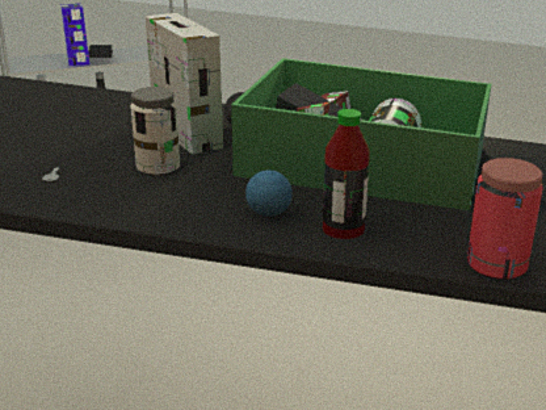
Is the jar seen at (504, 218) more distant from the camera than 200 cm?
No.
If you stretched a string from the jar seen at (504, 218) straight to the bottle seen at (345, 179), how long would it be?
About 22 cm.
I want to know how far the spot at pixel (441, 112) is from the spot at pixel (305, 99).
About 27 cm.
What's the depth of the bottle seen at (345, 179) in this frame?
About 104 cm.
